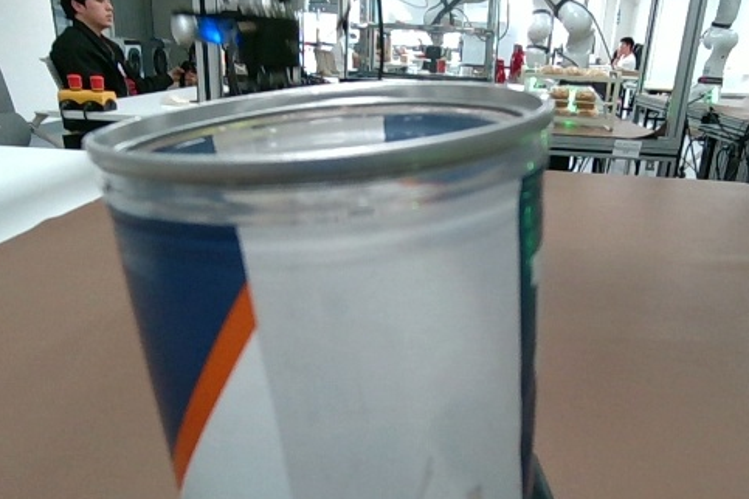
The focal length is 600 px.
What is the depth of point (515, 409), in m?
0.100
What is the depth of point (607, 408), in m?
0.415
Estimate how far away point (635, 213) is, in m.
0.925
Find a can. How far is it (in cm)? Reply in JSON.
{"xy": [331, 242], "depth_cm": 7.9}
